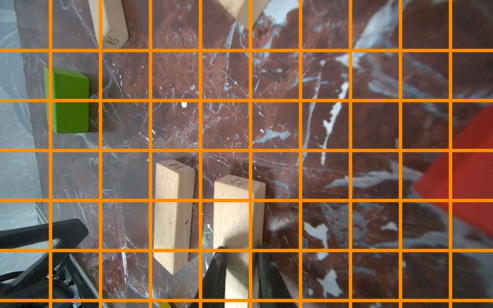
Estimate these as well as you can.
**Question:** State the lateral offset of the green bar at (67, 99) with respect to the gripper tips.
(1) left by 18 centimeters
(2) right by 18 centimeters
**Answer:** 1

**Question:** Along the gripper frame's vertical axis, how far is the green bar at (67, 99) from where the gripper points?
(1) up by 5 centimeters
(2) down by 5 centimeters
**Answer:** 1

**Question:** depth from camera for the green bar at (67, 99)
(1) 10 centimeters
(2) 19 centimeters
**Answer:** 2

